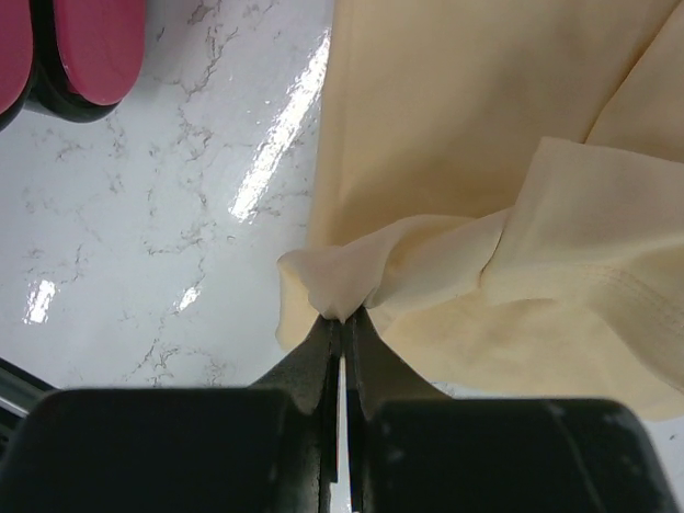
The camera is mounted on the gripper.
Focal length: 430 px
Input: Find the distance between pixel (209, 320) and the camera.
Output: The photo places pixel (209, 320) at a depth of 263mm.
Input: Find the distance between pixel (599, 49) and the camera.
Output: The photo places pixel (599, 49) at a depth of 174mm.
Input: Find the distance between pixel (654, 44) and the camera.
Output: The photo places pixel (654, 44) at a depth of 169mm.
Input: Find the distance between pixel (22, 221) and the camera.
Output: The photo places pixel (22, 221) at a depth of 252mm.
